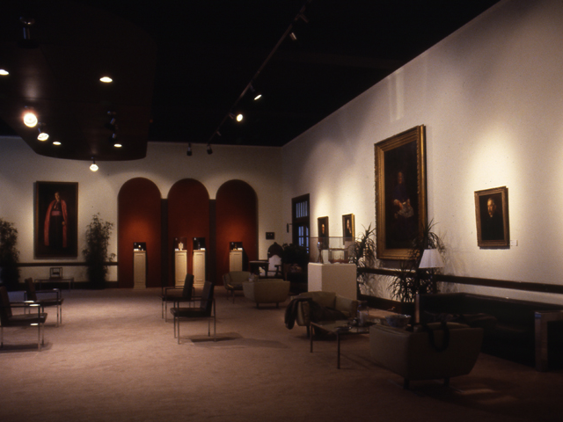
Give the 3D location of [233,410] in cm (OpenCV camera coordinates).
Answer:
(-40, 167, 424)

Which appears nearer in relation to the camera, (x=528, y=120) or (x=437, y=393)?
(x=437, y=393)

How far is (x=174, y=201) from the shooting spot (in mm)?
17280

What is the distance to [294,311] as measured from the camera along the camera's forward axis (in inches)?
293

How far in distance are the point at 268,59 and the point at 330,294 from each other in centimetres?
432

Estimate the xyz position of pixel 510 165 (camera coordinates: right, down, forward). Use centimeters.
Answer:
(322, -64, 694)

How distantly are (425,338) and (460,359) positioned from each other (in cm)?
46

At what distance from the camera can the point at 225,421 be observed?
13.0 ft

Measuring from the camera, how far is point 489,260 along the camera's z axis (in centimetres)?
734

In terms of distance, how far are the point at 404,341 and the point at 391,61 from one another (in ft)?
21.7

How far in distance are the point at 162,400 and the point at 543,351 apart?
156 inches

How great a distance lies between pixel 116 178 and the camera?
16.9m

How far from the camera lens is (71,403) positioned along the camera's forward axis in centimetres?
453

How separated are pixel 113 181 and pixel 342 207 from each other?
27.3ft

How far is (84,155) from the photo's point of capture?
49.8ft

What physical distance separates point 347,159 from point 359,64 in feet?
10.4

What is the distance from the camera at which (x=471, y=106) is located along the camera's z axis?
7.76m

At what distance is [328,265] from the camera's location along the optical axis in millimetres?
9864

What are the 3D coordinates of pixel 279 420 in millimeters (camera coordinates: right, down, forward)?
(-16, 1654, 3960)

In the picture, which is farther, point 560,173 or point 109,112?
point 109,112

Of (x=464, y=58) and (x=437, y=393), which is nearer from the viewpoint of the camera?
(x=437, y=393)

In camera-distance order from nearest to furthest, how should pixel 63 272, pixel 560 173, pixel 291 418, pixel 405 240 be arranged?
pixel 291 418 → pixel 560 173 → pixel 405 240 → pixel 63 272

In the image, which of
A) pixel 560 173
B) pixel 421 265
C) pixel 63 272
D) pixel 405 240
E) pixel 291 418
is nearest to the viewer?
pixel 291 418
